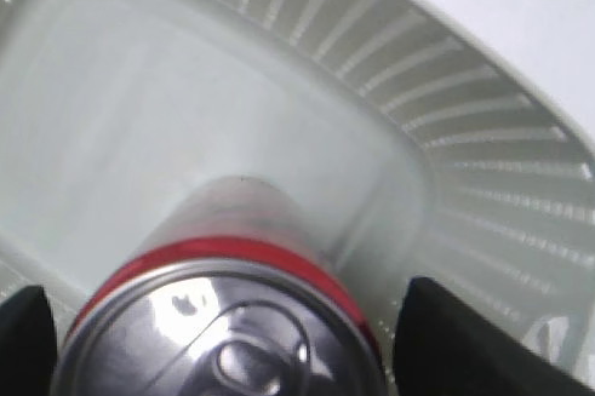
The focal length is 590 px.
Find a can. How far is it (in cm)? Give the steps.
Position in the image: (219, 392)
Edges: (64, 349), (377, 349)
Size in the image = 377 - 64 = 313 px
Real size ≈ 4.8 cm
Depth = focal length * real size / size in the image = 590 * 4.8 / 313 = 9.0 cm
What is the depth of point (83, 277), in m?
0.24
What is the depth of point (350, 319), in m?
0.09
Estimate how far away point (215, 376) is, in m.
0.09
